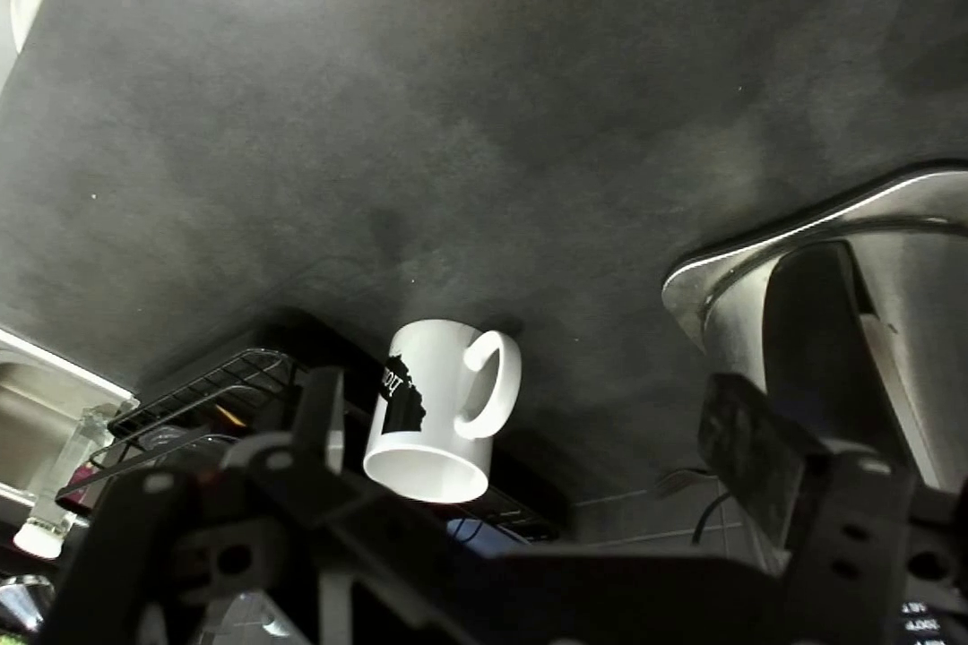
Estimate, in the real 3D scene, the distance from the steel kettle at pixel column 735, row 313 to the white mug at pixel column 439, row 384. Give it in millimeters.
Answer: 187 mm
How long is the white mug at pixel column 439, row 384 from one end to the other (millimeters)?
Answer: 133 mm
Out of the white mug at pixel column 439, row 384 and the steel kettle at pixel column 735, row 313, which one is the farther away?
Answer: The white mug
